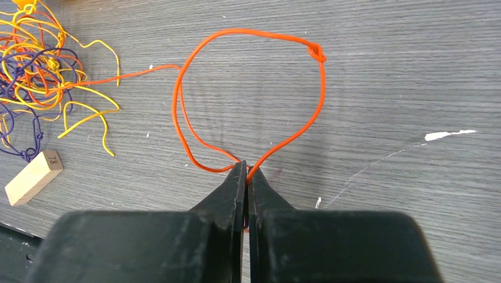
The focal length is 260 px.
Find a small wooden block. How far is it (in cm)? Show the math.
Position in the image: (44, 168)
Edge pixels: (24, 168), (43, 188)
Apparent size = √((43 − 24)² + (188 − 168)²) = 28 px
Actual size ≈ 2.9 cm
Distance from the camera = focal length × actual size ÷ apparent size = 260 × 2.9 ÷ 28 = 26.9 cm
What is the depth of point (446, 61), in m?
0.155
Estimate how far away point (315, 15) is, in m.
0.183
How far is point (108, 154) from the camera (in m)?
0.250
